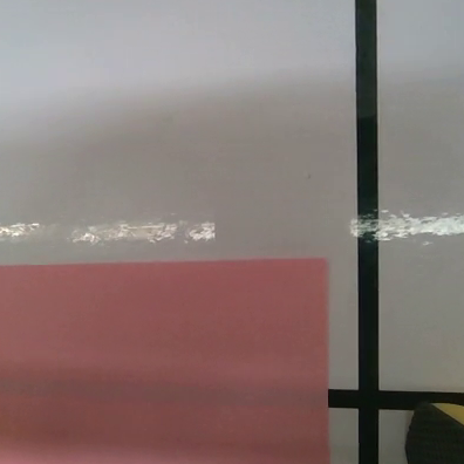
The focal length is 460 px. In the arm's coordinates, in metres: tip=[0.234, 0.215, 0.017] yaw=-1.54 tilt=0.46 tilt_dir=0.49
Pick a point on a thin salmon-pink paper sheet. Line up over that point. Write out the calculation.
Thin salmon-pink paper sheet: pixel (141, 398)
Spot straight below the gripper: (197, 414)
Offset right in the picture ~ -0.013 m
Offset up in the picture ~ 0.003 m
Picture right, in the arm's axes = (cos(yaw), sin(yaw)) = (cos(-1.54), sin(-1.54)) = (0.031, -1.000)
Picture up, in the arm's axes = (-sin(yaw), cos(yaw)) = (1.000, 0.031)
Move = offset right * picture right + offset up * picture up = -0.013 * (0.031, -1.000) + 0.003 * (1.000, 0.031) = (0.003, 0.013) m
Goal = tip + move = (0.234, 0.215) + (0.003, 0.013) = (0.237, 0.228) m
Distance to move = sqrt(0.003**2 + 0.013**2) = 0.013 m
Lined up to begin with (within 0.02 m)? 0.013 < 0.02, so yes
